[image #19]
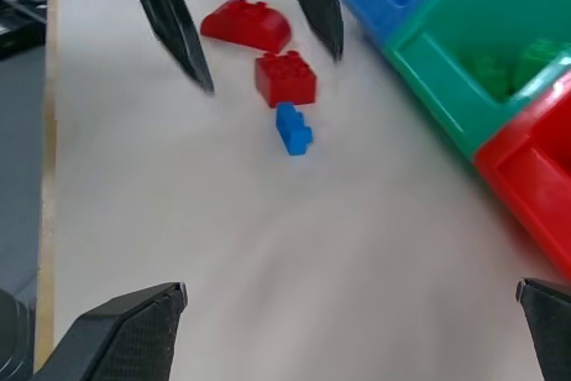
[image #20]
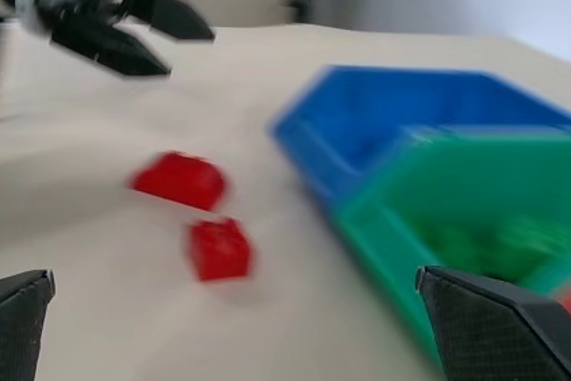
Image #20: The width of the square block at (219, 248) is 36 millimetres.
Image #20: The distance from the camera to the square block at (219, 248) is 287 millimetres.
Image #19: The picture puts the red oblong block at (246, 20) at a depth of 345 millimetres.
